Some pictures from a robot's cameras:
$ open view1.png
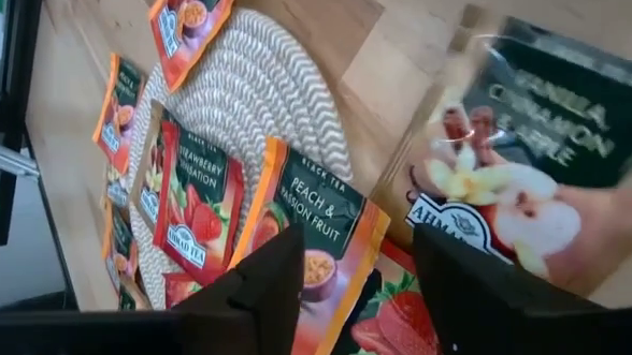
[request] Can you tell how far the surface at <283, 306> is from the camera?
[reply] about 7.6 centimeters
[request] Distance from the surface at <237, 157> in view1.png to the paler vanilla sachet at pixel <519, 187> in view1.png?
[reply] about 11.9 centimeters
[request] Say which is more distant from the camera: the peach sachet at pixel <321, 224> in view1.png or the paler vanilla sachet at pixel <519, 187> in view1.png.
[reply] the peach sachet
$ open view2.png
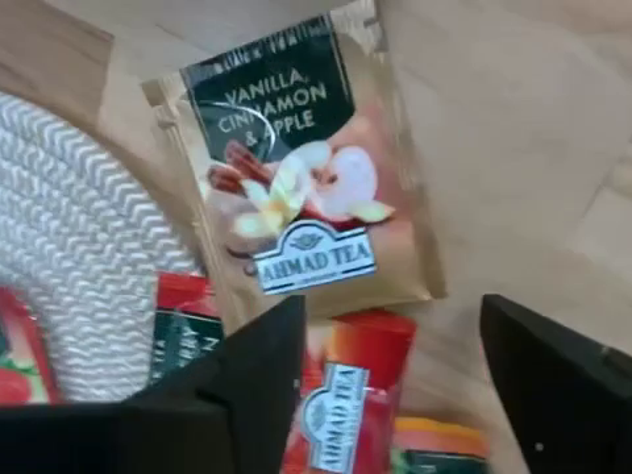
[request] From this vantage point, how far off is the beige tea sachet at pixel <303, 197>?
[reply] about 11.8 centimeters
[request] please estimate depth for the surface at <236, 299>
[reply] about 13.2 centimeters
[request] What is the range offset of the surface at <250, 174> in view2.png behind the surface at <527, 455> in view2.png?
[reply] about 4.3 centimeters
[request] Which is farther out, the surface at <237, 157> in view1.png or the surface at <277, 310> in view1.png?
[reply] the surface at <237, 157> in view1.png
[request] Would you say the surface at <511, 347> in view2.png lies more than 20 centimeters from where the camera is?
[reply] no
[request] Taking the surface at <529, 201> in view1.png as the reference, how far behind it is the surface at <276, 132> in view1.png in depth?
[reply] about 6.0 centimeters
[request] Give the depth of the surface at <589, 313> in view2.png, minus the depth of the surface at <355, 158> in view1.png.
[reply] -2.6 centimeters
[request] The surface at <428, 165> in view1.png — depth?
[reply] about 10.7 centimeters
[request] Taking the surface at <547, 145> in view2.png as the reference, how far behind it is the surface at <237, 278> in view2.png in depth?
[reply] about 3.5 centimeters
